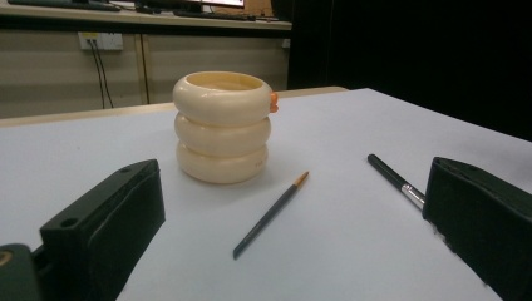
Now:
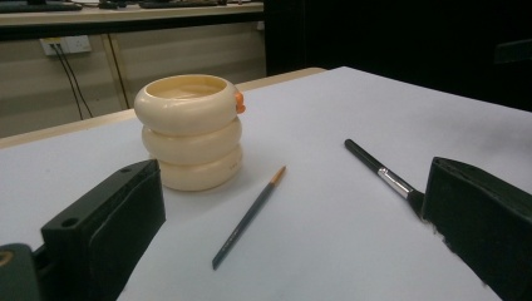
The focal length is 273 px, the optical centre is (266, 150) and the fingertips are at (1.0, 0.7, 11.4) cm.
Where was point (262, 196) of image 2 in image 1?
[285, 196]
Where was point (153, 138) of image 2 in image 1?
[186, 126]
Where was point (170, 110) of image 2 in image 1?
[208, 99]
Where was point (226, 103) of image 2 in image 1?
[261, 100]
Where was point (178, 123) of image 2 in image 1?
[215, 112]
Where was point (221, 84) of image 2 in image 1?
[256, 84]
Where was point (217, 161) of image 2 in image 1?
[244, 156]
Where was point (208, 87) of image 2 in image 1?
[242, 85]
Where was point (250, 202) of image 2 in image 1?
[273, 200]
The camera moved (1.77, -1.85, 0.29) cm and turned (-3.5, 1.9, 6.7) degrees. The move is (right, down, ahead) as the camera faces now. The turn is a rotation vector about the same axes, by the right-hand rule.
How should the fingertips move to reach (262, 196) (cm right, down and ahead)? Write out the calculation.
In image 1: (285, 196)
Lens distortion: small
With the camera's turn undone = (285, 196) rotated by (3.5, -1.9, -6.7) degrees = (280, 177)
Disparity in y = 177 - 196 = -19 px
Pixels from centre = 177 - 150 = 27 px
Depth = (focal length × move down - pixels from centre × move ahead) / disparity = (273 × (-1.85) - 27 × 0.29) / (-19) = (-505.05 - 7.83) / (-19) = -512.88 / (-19) = 27.0 cm
Right of the camera = (x - centre x) × depth / focal length = (262 - 266) × 27.0 / 273 = -0.4 cm
Down from the camera = (y - centre y) × depth / focal length = (196 - 150) × 27.0 / 273 = 4.5 cm
Offset = (right, down, depth) - fingertips = (-0.4, 4.5, 27.0) - (1.0, 0.7, 11.4) = (-1.4, 3.8, 15.6) cm
Between the fingers? no
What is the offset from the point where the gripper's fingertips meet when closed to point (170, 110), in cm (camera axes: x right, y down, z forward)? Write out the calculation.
In image 1: (208, 99)
Lens distortion: small
With the camera's turn undone = (208, 99) rotated by (3.5, -1.9, -6.7) degrees = (191, 89)
Disparity in x = 191 - 170 = 21 px
Pixels from centre = 191 - 266 = -75 px
Depth = (focal length × move right - pixels from centre × move ahead) / disparity = (273 × 1.77 - (-75) × 0.29) / 21 = (483.21 - (-21.75)) / 21 = 504.96 / 21 = 24.0 cm
Right of the camera = (x - centre x) × depth / focal length = (170 - 266) × 24.0 / 273 = -8.4 cm
Down from the camera = (y - centre y) × depth / focal length = (110 - 150) × 24.0 / 273 = -3.5 cm
Offset = (right, down, depth) - fingertips = (-8.4, -3.5, 24.0) - (1.0, 0.7, 11.4) = (-9.4, -4.2, 12.6) cm
Between the fingers? no
